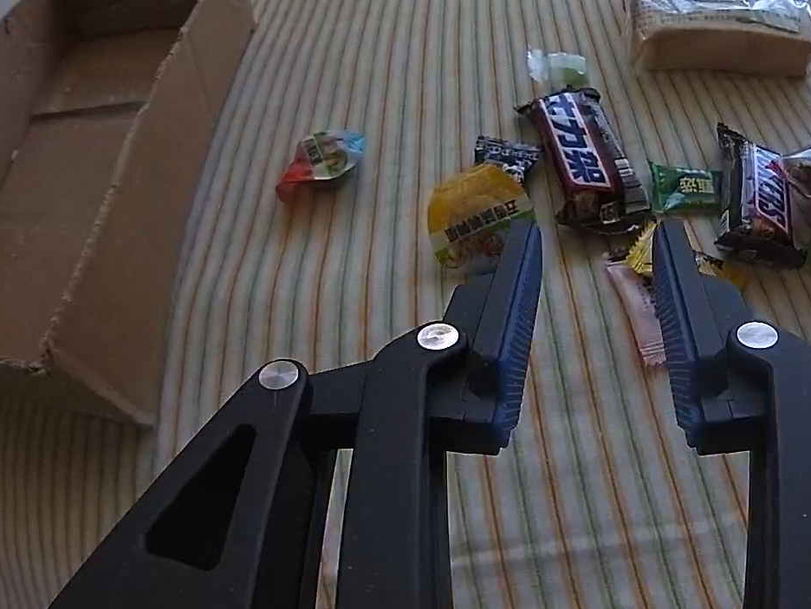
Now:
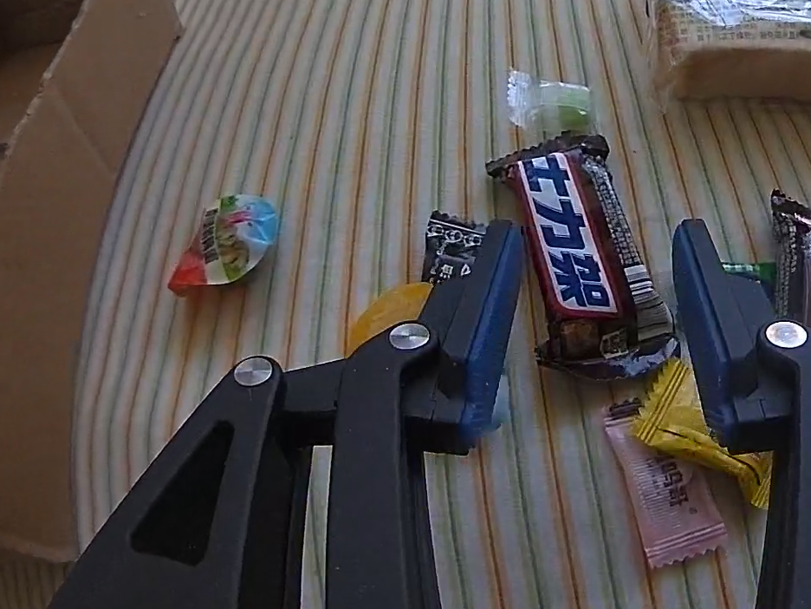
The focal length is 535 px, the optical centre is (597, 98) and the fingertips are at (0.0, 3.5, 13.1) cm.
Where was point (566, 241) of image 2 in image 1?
[574, 144]
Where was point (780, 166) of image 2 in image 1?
[724, 111]
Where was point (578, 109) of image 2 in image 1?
[577, 70]
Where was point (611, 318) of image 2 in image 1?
[607, 192]
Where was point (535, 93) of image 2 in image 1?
[546, 60]
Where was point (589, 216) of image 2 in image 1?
[589, 128]
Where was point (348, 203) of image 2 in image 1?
[413, 134]
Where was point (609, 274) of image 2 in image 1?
[604, 163]
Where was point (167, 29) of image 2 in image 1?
[247, 23]
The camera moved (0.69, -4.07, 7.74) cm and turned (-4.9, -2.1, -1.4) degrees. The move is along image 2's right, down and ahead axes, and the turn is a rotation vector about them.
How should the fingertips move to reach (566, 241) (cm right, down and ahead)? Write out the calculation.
In image 1: (574, 144)
Lens distortion: small
With the camera's turn undone = (574, 144) rotated by (4.9, 2.1, 1.4) degrees = (593, 98)
Shift in y = 98 - 241 = -143 px
Pixels from centre = 98 - 98 = 0 px
Depth = (focal length × move down - pixels from centre × move ahead) / shift = (535 × (-4.07) - 0 × 7.74) / (-143) = (-2177.45 - 0) / (-143) = -2177.45 / (-143) = 15.2 cm
Right of the camera = (x - centre x) × depth / focal length = (566 - 597) × 15.2 / 535 = -0.9 cm
Down from the camera = (y - centre y) × depth / focal length = (241 - 98) × 15.2 / 535 = 4.1 cm
Offset = (right, down, depth) - fingertips = (-0.9, 4.1, 15.2) - (0.0, 3.5, 13.1) = (-0.9, 0.6, 2.1) cm
If I closed now, would that point be between the fingertips? no
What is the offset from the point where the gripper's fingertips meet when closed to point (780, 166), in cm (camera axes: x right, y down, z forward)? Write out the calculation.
In image 1: (724, 111)
Lens distortion: small
With the camera's turn undone = (724, 111) rotated by (4.9, 2.1, 1.4) degrees = (745, 68)
Shift in y = 68 - 166 = -98 px
Pixels from centre = 68 - 98 = -30 px
Depth = (focal length × move down - pixels from centre × move ahead) / shift = (535 × (-4.07) - (-30) × 7.74) / (-98) = (-2177.45 - (-232.2)) / (-98) = -1945.25 / (-98) = 19.8 cm
Right of the camera ≈ 7.1 cm
Down from the camera ≈ 2.7 cm
Offset = (right, down, depth) - fingertips = (7.1, 2.7, 19.8) - (0.0, 3.5, 13.1) = (7.1, -0.8, 6.7) cm
If I closed now, would that point be between the fingertips? no
